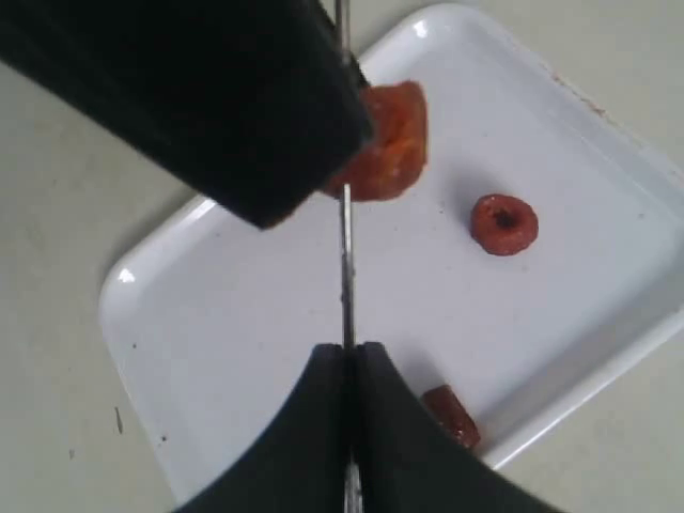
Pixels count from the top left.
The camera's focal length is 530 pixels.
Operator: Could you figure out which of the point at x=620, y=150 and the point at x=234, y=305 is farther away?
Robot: the point at x=234, y=305
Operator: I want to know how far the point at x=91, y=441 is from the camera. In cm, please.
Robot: 27.5 cm
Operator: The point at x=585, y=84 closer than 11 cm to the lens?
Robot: no
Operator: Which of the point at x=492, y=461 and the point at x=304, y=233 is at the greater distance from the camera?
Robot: the point at x=304, y=233
